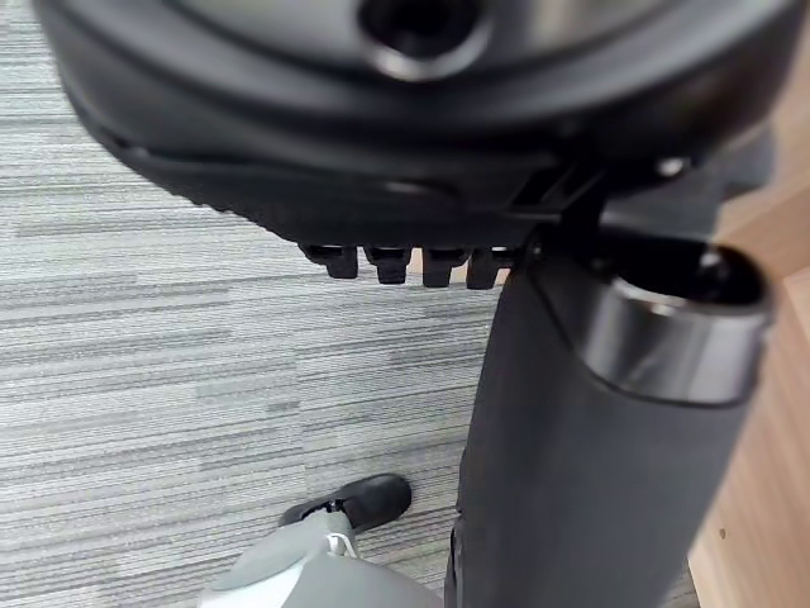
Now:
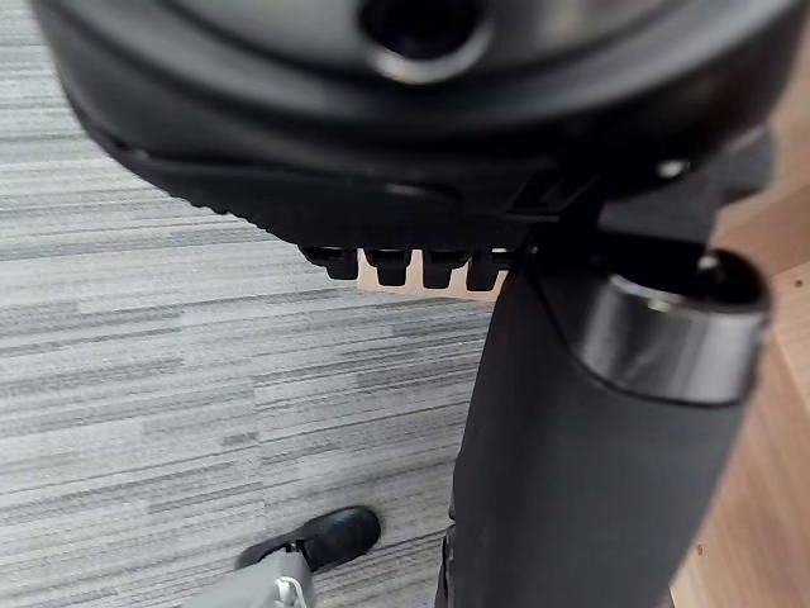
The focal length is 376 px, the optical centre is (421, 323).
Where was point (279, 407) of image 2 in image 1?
[318, 379]
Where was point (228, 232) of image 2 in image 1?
hidden
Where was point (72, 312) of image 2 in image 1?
[131, 283]
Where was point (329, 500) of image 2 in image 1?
[364, 468]
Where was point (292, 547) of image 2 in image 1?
[333, 507]
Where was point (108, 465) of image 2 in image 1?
[164, 425]
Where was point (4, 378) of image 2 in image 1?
[69, 342]
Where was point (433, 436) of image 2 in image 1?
[460, 413]
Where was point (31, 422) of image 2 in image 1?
[94, 383]
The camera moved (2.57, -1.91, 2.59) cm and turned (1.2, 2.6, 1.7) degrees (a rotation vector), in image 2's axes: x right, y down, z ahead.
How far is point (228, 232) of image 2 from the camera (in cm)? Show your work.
In image 1: hidden, so can't triangulate
Depth ≈ 62.7 cm
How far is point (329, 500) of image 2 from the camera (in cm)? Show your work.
In image 1: (364, 468)
Lens distortion: small
Without the rotation = (364, 468) rotated by (-1.2, -2.6, -1.7) degrees = (350, 480)
Disparity in x = 350 - 329 = 21 px
Pixels from centre = 350 - 421 = -71 px
Depth = (focal length * move right - pixels from centre * move ahead) / disparity = (376 * 2.57 - (-71) * 2.59) / 21 = (966.32 - (-183.89)) / 21 = 1150.21 / 21 = 54.8 cm
